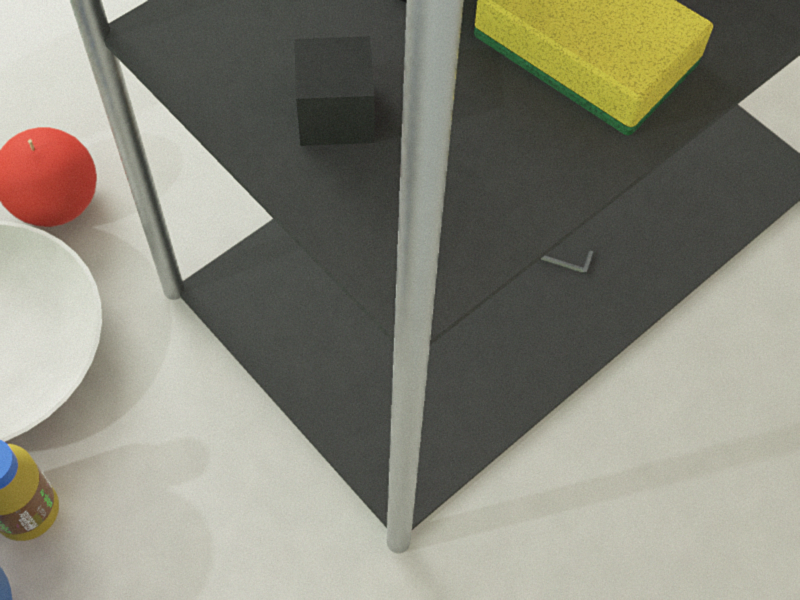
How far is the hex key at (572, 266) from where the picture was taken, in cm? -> About 86.3 cm
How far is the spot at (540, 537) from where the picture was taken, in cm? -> About 77.0 cm
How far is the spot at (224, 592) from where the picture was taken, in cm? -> About 74.8 cm
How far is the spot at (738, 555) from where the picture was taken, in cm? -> About 76.7 cm
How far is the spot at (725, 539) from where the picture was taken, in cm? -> About 77.2 cm
